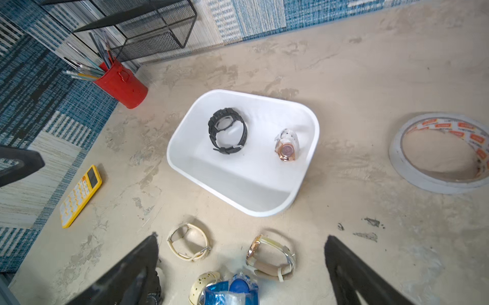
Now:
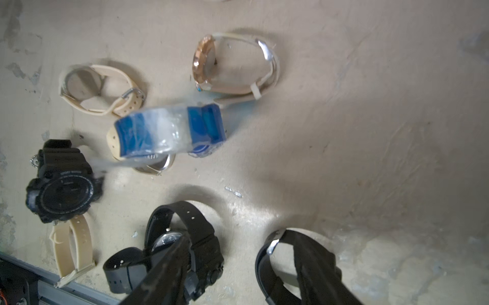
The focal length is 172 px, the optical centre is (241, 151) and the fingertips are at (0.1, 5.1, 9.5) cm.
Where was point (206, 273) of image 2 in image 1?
out of view
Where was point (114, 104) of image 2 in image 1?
[195, 255]
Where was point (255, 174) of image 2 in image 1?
out of view
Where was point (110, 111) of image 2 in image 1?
[191, 259]
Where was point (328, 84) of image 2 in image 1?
[326, 285]
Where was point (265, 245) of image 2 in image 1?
out of view
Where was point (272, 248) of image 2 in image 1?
out of view
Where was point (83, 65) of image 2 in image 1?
[184, 224]
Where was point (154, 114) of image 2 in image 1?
[230, 298]
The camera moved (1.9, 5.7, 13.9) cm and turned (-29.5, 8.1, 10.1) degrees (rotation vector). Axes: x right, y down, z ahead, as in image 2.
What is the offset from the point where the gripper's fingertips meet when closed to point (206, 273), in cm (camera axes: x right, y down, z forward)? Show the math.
Same point in image 1: out of view, so can't triangulate
Depth: about 13.3 cm
Right of the camera: about -2.7 cm
Down from the camera: about 8.9 cm
From the fingertips = (right, down, depth) - fingertips = (-2.7, 8.9, 13.3) - (0.1, 5.1, 9.5) = (-2.8, 3.8, 3.8) cm
Between the fingers? no
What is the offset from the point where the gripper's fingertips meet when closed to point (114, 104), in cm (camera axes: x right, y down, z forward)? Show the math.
Same point in image 1: (195, 255)
Lens distortion: small
Without the rotation = (195, 255) rotated by (29.5, -8.1, -10.1) degrees = (187, 165)
Shift in x = 187 - 114 = 73 px
Pixels from centre = 187 - 241 = -54 px
Depth = (focal length * move right - pixels from centre * move ahead) / shift = (172 * 1.9 - (-54) * 13.9) / 73 = (326.8 - (-750.6)) / 73 = 1077.4 / 73 = 14.8 cm
Right of the camera: about -10.9 cm
Down from the camera: about -3.7 cm
From the fingertips = (right, down, depth) - fingertips = (-10.9, -3.7, 14.8) - (0.1, 5.1, 9.5) = (-11.0, -8.8, 5.3) cm
Between the fingers? no
